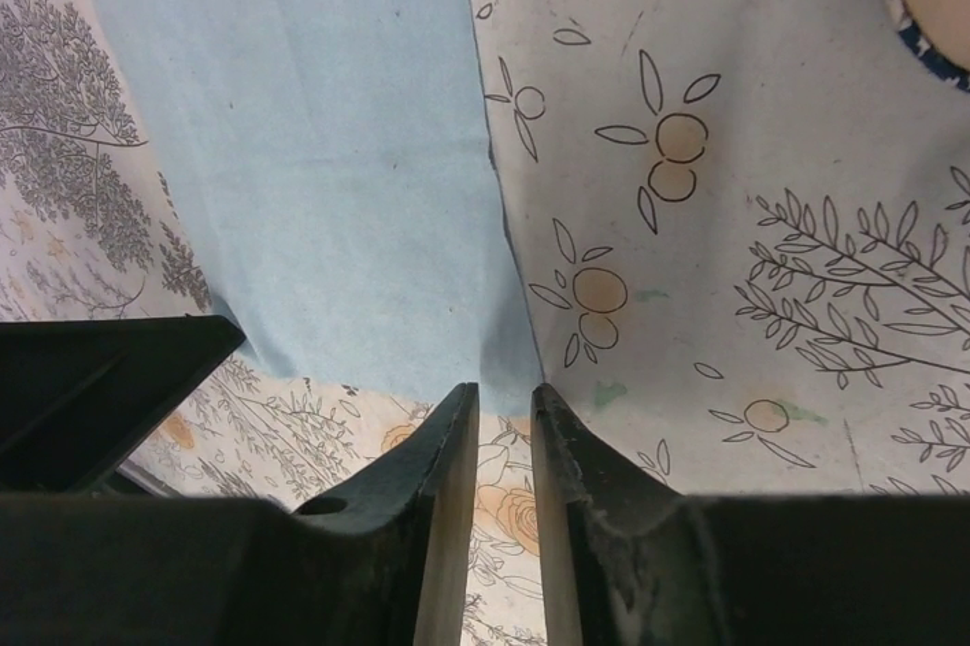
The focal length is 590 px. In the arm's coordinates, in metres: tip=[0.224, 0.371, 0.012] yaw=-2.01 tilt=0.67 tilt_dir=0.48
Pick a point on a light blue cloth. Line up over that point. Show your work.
Light blue cloth: at (306, 91)
Where the gripper would land: (518, 384)
Error right in the picture ≈ -0.061 m
Error up in the picture ≈ 0.069 m
Picture right, in the arm's axes = (cos(yaw), sin(yaw)) = (cos(-2.01), sin(-2.01)) = (-0.425, -0.905)
Picture up, in the arm's axes = (-sin(yaw), cos(yaw)) = (0.905, -0.425)
Move = error right * picture right + error up * picture up = -0.061 * (-0.425, -0.905) + 0.069 * (0.905, -0.425) = (0.088, 0.026) m
Goal = tip + move = (0.224, 0.371) + (0.088, 0.026) = (0.312, 0.397) m
Length of the move = sqrt(0.088^2 + 0.026^2) = 0.092 m
Lined up to begin with (within 0.02 m)? 0.092 >= 0.02, so no
